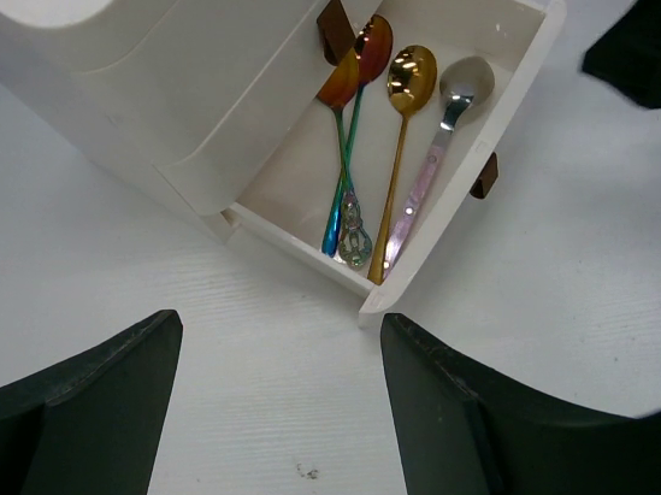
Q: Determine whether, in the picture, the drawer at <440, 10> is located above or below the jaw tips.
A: Above
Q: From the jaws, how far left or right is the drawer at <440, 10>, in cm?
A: Right: 12 cm
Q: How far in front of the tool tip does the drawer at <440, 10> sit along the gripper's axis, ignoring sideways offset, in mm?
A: About 319 mm
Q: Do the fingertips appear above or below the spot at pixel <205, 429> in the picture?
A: Above
